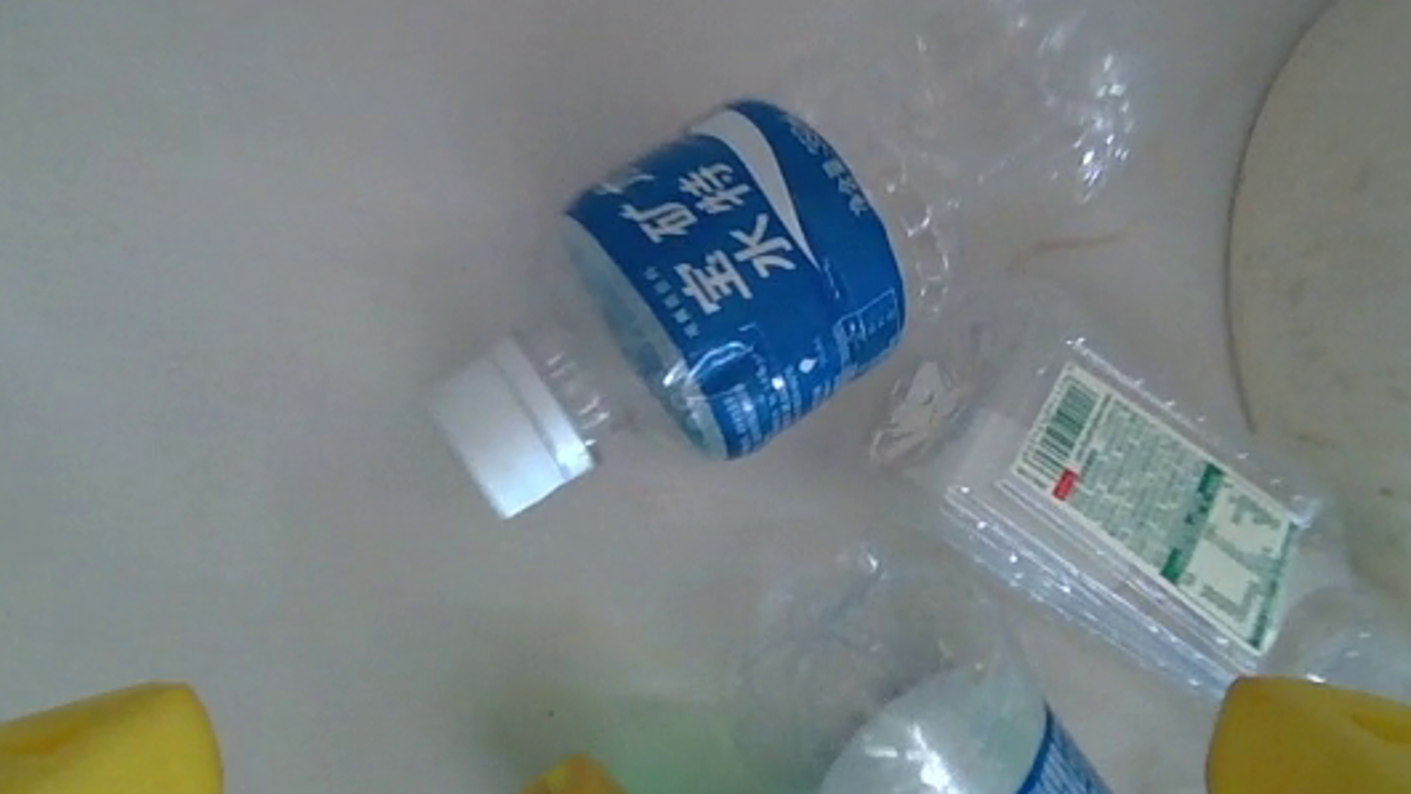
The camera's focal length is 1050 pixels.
To place a cup beside the white-green label located at (1103, 462) on the side away from the blue label located at (741, 230), should it go left or right of the white-green label located at (1103, 462) in the image?
Right.
To pass between the white-green label located at (1103, 462) and the blue label located at (741, 230) without going around either, which side of the blue label located at (741, 230) should the fingers skim past, right or left?
Right.
